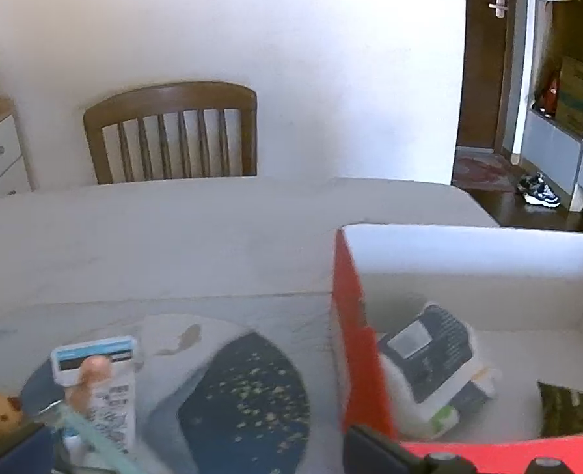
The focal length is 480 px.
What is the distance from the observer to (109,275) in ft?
1.674

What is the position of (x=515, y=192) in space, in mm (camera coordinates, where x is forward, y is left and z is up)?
(2659, -1330, 302)

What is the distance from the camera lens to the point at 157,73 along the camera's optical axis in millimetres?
1238

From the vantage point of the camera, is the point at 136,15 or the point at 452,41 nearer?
the point at 136,15

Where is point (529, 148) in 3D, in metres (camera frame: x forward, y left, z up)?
(2.868, -1.567, 0.621)

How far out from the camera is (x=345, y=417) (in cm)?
33.6

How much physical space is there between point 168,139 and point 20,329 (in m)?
0.934

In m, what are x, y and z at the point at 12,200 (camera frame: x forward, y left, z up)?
(0.692, 0.443, 0.072)

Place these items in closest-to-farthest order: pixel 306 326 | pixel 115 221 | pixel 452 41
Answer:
pixel 306 326
pixel 115 221
pixel 452 41

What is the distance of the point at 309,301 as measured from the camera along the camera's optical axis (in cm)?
47.8

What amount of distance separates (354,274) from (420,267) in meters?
0.099

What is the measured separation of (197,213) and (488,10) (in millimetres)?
2886

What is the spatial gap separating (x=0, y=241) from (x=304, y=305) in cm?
42.4

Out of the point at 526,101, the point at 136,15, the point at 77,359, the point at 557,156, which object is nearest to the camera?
the point at 77,359

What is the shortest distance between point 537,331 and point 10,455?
47.5cm

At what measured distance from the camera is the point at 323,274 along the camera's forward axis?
0.518 m

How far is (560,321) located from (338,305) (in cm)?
24.8

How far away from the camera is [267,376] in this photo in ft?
1.272

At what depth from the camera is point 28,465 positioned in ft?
0.302

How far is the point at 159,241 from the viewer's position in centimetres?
57.2

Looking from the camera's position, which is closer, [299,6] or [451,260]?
[451,260]

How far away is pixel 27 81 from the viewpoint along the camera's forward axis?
1.185 meters

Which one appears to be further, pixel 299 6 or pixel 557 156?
pixel 557 156
